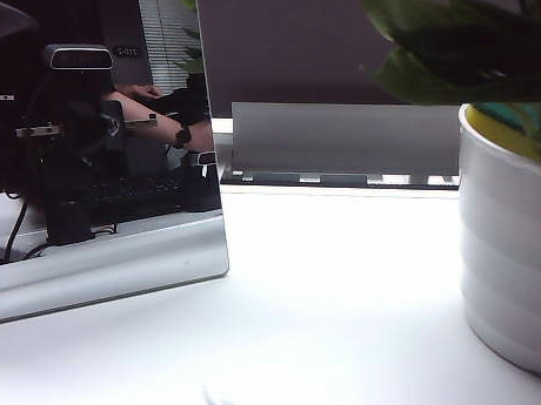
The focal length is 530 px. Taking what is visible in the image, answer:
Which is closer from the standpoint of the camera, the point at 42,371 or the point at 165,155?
the point at 42,371

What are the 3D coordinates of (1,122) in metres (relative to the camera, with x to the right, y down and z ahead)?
(-0.154, -0.046, 0.319)

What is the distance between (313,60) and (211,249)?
11.29 inches

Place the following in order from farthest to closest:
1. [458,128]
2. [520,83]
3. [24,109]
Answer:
[458,128] → [24,109] → [520,83]

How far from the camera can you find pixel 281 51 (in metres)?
0.582

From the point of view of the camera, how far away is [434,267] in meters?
0.402

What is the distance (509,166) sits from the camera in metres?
0.248

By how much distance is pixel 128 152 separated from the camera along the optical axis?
349 millimetres

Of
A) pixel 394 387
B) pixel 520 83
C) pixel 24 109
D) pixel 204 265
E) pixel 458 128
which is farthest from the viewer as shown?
pixel 458 128

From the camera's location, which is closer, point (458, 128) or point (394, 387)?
point (394, 387)

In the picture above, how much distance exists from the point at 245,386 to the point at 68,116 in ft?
0.627

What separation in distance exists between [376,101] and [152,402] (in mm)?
421

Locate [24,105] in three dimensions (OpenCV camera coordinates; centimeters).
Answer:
(-14.2, -5.6, 32.0)

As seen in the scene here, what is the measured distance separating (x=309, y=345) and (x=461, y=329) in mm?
100

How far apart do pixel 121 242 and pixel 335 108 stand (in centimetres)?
30.6

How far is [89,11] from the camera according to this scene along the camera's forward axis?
0.316 metres

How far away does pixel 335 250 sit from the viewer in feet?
1.401

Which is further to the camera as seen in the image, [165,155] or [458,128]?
[458,128]

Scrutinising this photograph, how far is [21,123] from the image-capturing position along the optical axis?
32.3 cm

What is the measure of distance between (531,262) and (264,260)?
207 millimetres

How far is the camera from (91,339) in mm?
344

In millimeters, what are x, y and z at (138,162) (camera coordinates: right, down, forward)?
(-86, -26, 353)

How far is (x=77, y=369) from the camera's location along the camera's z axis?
0.320 meters
